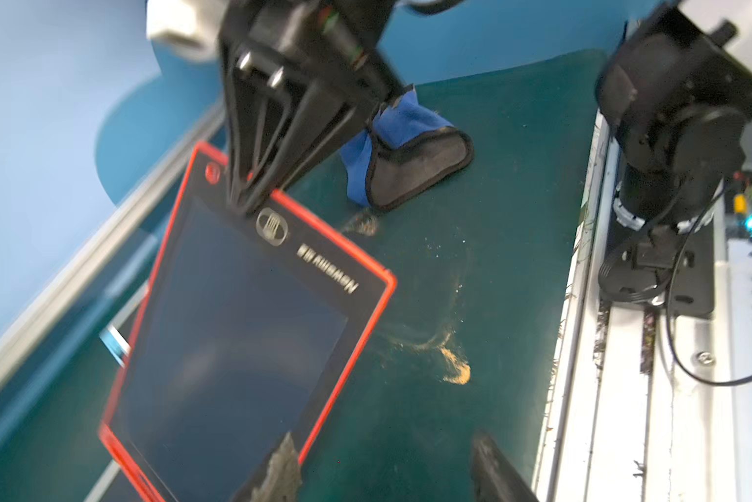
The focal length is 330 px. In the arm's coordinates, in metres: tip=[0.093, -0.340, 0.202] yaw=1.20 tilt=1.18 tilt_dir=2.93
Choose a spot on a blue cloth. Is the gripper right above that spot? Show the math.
Blue cloth: at (405, 153)
Spot straight below the gripper: (479, 491)
Error right in the picture ≈ -0.028 m
Error up in the picture ≈ 0.343 m
Picture right, in the arm's axes = (cos(yaw), sin(yaw)) = (cos(1.20), sin(1.20)) = (0.362, 0.932)
Picture up, in the arm's axes = (-sin(yaw), cos(yaw)) = (-0.932, 0.362)
Move = error right · picture right + error up · picture up = -0.028 · (0.362, 0.932) + 0.343 · (-0.932, 0.362) = (-0.330, 0.098) m
New position = tip + move = (0.093, -0.340) + (-0.330, 0.098) = (-0.237, -0.242) m
Length of the move = √((-0.330)² + 0.098²) = 0.344 m
Lined up (within 0.02 m)? 0.344 ≥ 0.02, so no
